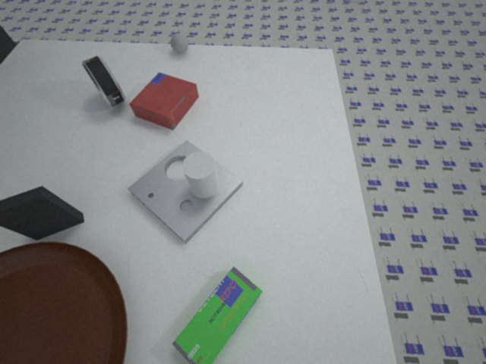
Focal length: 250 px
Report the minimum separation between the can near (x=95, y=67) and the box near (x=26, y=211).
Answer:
20.3 cm
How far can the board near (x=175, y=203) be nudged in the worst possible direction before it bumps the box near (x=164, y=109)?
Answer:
4.4 cm
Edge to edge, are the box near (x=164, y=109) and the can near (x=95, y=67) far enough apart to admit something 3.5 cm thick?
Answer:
no
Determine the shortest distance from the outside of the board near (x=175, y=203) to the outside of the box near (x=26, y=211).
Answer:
7.3 cm
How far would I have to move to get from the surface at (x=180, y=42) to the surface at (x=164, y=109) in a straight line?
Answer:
20.5 cm
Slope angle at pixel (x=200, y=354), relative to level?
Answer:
0°
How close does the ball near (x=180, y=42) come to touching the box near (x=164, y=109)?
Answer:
9.9 cm
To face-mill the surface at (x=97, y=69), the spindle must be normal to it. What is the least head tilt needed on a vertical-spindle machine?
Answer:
25°
